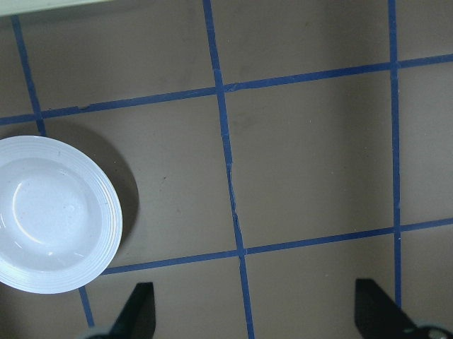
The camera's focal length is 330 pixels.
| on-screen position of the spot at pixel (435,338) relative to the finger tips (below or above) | below |
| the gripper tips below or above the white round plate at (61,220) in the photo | below |
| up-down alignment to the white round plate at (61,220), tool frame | down 4.9 cm |
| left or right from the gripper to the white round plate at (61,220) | left |
